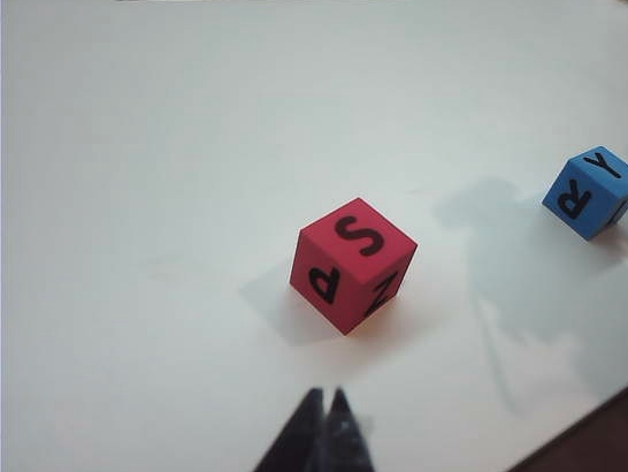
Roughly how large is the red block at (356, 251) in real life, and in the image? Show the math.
Actual size ~ 7.2 cm
Opposite edges: (309, 302), (388, 219)
Size in pixels = sqrt((388 - 309)**2 + (302 - 219)**2) = 115 px
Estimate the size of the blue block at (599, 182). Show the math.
Actual size ~ 7.1 cm
Opposite edges: (566, 223), (619, 158)
Size in pixels = sqrt((619 - 566)**2 + (223 - 158)**2) = 84 px
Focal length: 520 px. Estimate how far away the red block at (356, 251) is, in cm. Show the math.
Distance from the camera = focal length * actual size / size in pixels = 520 * 7.2 / 115 = 32.6 cm
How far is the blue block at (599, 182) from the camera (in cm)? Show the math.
Distance from the camera = focal length * actual size / size in pixels = 520 * 7.1 / 84 = 44.0 cm
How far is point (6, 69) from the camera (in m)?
0.435
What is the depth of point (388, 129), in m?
0.503
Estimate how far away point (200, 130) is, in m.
0.435
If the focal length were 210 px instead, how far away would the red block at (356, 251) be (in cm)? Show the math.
Distance from the camera = focal length * actual size / size in pixels = 210 * 7.2 / 115 = 13.1 cm
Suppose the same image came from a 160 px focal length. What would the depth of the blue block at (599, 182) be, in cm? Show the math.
Distance from the camera = focal length * actual size / size in pixels = 160 * 7.1 / 84 = 13.5 cm
